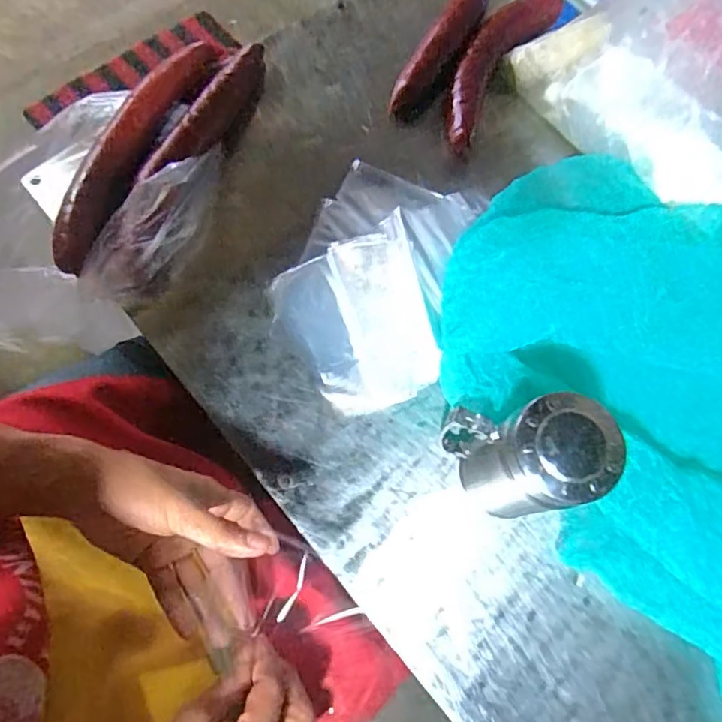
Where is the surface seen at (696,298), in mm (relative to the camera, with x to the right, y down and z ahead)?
(276, -52, 489)

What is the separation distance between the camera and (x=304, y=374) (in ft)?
1.753

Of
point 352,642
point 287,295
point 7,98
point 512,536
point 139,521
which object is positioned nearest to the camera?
point 139,521

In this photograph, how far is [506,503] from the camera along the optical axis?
0.510 meters

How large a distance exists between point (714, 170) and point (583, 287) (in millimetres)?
187

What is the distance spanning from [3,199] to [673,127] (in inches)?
27.13

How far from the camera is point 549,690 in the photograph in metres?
0.469

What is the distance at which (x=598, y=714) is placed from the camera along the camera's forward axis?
18.42 inches

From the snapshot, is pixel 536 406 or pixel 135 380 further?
pixel 135 380

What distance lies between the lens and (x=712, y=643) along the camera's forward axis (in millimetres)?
465

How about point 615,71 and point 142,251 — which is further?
point 615,71

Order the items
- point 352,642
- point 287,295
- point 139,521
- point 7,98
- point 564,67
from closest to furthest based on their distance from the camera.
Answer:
point 139,521
point 352,642
point 287,295
point 564,67
point 7,98

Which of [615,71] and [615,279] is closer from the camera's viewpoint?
[615,279]

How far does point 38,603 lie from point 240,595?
0.461 ft

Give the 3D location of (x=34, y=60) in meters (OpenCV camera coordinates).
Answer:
(-0.918, -0.846, 1.586)

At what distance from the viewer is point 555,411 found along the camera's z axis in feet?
1.285

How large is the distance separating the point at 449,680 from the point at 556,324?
0.307 meters

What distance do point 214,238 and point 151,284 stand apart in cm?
7.6

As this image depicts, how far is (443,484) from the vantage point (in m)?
0.514

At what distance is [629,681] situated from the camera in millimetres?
478

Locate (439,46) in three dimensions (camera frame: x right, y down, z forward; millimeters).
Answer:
(85, -345, 637)

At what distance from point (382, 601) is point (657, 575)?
21.9 centimetres

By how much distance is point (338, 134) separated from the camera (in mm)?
627
